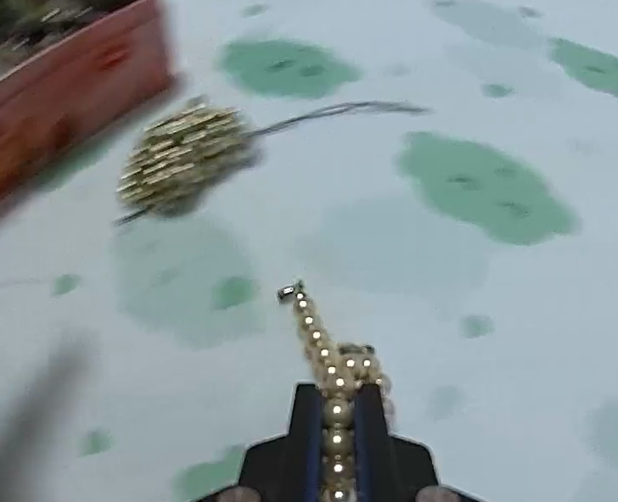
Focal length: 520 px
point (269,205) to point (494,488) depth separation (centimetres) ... 6
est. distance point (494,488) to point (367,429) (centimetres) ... 6
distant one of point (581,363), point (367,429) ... point (581,363)
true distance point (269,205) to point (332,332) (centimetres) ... 5
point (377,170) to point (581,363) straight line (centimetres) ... 10
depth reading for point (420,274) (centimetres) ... 17
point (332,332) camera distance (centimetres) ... 15
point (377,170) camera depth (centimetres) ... 19
